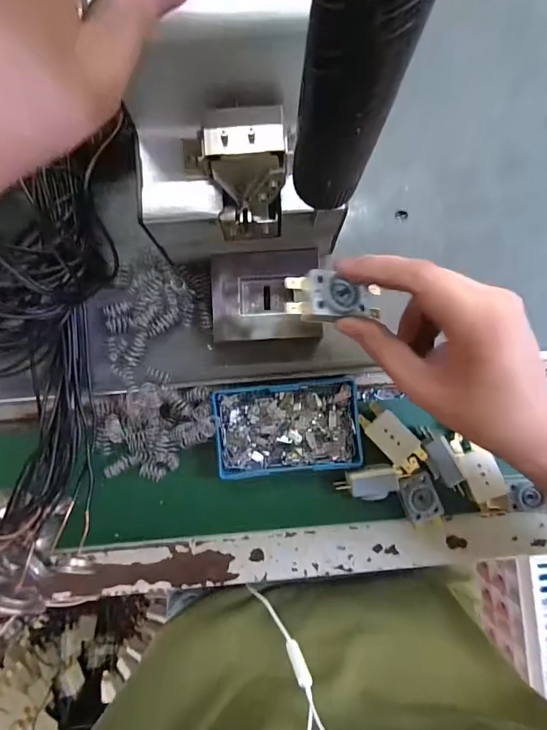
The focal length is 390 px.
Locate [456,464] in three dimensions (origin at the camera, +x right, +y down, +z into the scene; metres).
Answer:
(0.144, 0.078, 0.310)

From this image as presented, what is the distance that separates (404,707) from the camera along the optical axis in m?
0.252

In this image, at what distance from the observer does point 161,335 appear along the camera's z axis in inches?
11.98

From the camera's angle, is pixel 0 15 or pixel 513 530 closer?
pixel 0 15

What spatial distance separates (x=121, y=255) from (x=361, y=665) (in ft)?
1.157

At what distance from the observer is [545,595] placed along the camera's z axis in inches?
20.72

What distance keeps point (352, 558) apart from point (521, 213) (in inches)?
12.27

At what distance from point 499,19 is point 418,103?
106mm

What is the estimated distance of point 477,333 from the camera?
0.186m

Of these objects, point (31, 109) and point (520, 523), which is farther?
point (520, 523)

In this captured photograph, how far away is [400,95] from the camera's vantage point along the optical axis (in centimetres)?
33.2

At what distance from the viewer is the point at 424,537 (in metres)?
0.324

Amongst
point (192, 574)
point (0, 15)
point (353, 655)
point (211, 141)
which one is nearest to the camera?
point (0, 15)

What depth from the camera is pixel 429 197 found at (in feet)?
1.052

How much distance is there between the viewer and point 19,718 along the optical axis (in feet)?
1.840

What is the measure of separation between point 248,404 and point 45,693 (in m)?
0.637

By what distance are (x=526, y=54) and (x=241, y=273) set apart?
1.020 ft

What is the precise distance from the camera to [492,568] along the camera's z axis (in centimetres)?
59.8

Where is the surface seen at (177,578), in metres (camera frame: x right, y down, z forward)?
(-0.079, 0.175, 0.324)

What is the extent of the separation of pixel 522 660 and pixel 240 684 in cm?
49.2

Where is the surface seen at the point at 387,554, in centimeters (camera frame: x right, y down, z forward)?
(9.5, 15.7, 32.5)

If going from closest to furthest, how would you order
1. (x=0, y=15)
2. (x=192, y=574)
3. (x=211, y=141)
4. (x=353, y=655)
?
(x=0, y=15) < (x=211, y=141) < (x=353, y=655) < (x=192, y=574)

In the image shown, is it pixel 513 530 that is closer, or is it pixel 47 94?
pixel 47 94
